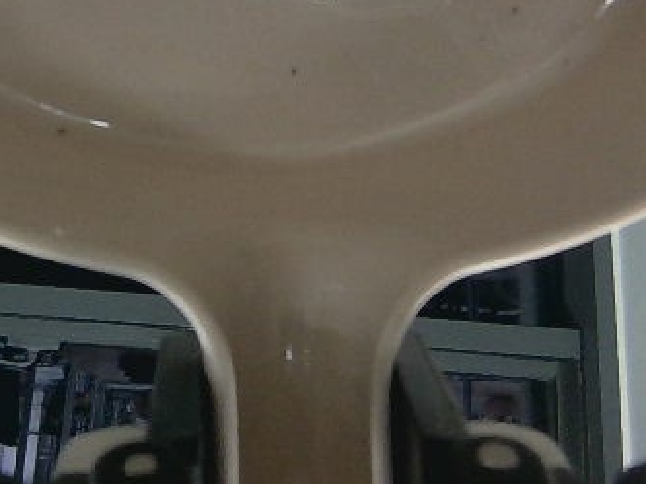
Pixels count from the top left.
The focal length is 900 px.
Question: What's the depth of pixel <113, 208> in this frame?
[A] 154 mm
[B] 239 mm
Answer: A

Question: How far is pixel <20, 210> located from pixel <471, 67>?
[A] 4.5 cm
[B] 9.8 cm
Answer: B

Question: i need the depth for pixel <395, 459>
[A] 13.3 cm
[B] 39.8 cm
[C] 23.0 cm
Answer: A

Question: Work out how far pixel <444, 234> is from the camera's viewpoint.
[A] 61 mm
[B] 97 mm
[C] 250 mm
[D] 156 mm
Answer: D

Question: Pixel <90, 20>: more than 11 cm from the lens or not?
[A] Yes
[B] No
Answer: A

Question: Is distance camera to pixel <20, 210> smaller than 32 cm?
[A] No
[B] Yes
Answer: B

